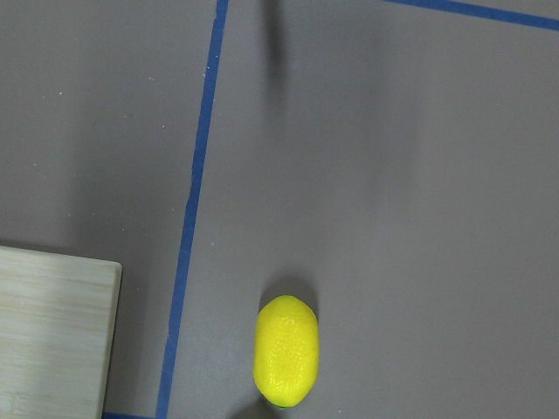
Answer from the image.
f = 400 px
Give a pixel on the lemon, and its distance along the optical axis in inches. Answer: (286, 350), 12.1in
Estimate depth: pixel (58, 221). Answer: About 13.5in
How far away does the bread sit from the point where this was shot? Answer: I can't find the bread in this picture.
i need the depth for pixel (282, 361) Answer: About 12.1in
